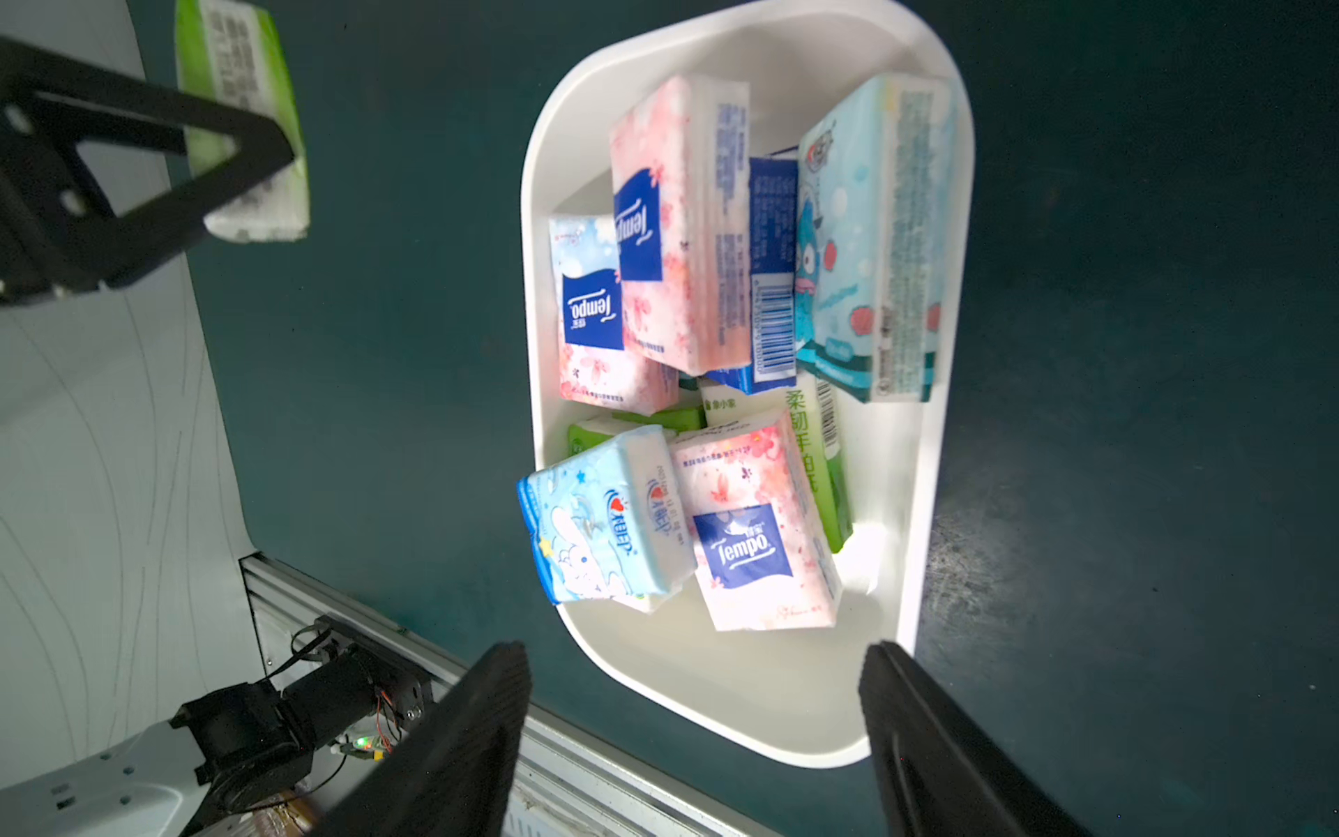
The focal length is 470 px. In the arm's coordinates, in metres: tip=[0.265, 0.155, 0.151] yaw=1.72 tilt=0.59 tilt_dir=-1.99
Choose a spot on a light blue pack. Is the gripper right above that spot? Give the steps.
Light blue pack: at (876, 155)
Spot straight below the gripper: (833, 500)
Offset right in the image ~ 0.018 m
Offset up in the image ~ 0.106 m
Image right, in the arm's axes = (cos(yaw), sin(yaw)) = (cos(1.72), sin(1.72)) = (-0.149, 0.989)
Image up, in the arm's axes = (-sin(yaw), cos(yaw)) = (-0.989, -0.149)
Move = offset right * image right + offset up * image up = 0.018 * (-0.149, 0.989) + 0.106 * (-0.989, -0.149) = (-0.108, 0.002) m
Goal = tip + move = (0.265, 0.155) + (-0.108, 0.002) = (0.157, 0.157) m
Length of the move = sqrt((-0.108)**2 + 0.002**2) = 0.108 m
Lined up (within 0.02 m)? 0.108 >= 0.02, so no
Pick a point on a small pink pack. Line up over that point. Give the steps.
Small pink pack: at (769, 579)
Spot straight below the gripper: (833, 500)
Offset right in the image ~ -0.014 m
Offset up in the image ~ -0.021 m
Image right, in the arm's axes = (cos(yaw), sin(yaw)) = (cos(1.72), sin(1.72)) = (-0.149, 0.989)
Image up, in the arm's axes = (-sin(yaw), cos(yaw)) = (-0.989, -0.149)
Move = offset right * image right + offset up * image up = -0.014 * (-0.149, 0.989) + (-0.021) * (-0.989, -0.149) = (0.023, -0.011) m
Goal = tip + move = (0.265, 0.155) + (0.023, -0.011) = (0.288, 0.144) m
Length of the move = sqrt(0.023**2 + (-0.011)**2) = 0.025 m
Lined up to begin with (within 0.02 m)? 0.025 >= 0.02, so no
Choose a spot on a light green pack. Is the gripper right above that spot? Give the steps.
Light green pack: at (230, 56)
Spot straight below the gripper: (833, 500)
Offset right in the image ~ -0.190 m
Offset up in the image ~ 0.152 m
Image right, in the arm's axes = (cos(yaw), sin(yaw)) = (cos(1.72), sin(1.72)) = (-0.149, 0.989)
Image up, in the arm's axes = (-sin(yaw), cos(yaw)) = (-0.989, -0.149)
Move = offset right * image right + offset up * image up = -0.190 * (-0.149, 0.989) + 0.152 * (-0.989, -0.149) = (-0.122, -0.211) m
Goal = tip + move = (0.265, 0.155) + (-0.122, -0.211) = (0.143, -0.056) m
Length of the move = sqrt((-0.122)**2 + (-0.211)**2) = 0.244 m
Lined up (within 0.02 m)? 0.244 >= 0.02, so no
